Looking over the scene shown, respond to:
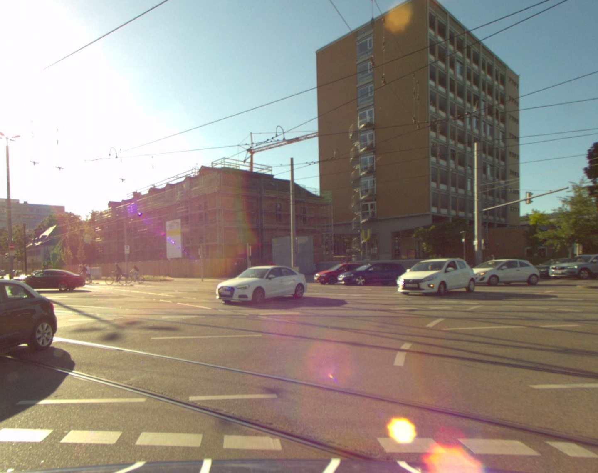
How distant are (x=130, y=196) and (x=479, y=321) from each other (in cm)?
6941

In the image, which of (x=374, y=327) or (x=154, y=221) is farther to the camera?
(x=154, y=221)

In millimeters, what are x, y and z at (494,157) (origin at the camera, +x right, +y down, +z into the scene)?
(33746, -13880, 81408)

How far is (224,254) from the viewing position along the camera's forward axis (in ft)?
147

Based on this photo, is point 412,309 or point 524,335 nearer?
point 524,335

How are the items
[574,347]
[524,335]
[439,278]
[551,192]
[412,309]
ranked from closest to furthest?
[574,347], [524,335], [412,309], [439,278], [551,192]

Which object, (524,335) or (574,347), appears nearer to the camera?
(574,347)

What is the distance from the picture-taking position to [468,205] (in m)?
70.0

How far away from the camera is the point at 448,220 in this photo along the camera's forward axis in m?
64.6

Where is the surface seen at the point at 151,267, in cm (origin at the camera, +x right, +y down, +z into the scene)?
(-1891, 381, 4522)

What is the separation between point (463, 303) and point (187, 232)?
40.9 metres

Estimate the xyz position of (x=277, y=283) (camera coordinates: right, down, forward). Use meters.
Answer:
(-0.94, 1.84, 14.93)

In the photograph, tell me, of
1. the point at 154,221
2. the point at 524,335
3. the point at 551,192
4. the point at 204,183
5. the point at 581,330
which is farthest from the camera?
the point at 154,221

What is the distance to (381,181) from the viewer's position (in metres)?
63.4

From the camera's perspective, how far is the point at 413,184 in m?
60.4

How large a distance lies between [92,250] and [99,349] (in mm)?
75128

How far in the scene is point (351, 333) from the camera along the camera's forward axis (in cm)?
912

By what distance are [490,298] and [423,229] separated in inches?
1611

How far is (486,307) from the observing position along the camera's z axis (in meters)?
14.1

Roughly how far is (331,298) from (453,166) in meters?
55.3

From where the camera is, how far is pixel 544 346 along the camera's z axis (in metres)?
8.23

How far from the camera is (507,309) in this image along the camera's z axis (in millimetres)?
13653

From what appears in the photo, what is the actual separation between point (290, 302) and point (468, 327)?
7196 millimetres
